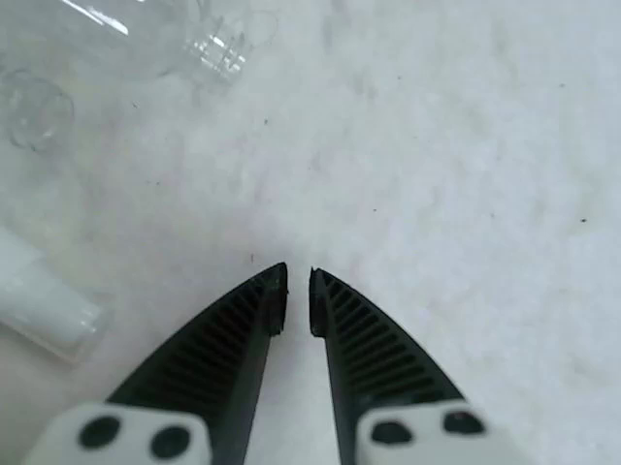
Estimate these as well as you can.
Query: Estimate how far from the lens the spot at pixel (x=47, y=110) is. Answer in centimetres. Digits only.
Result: 16.2
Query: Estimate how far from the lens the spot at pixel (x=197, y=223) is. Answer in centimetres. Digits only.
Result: 16.3
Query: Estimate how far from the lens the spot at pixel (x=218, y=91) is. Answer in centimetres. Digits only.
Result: 16.9
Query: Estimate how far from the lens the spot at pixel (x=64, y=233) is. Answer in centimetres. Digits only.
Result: 15.9
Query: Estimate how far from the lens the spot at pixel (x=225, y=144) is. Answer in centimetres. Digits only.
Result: 16.7
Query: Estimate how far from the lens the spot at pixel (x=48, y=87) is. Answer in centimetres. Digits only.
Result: 16.3
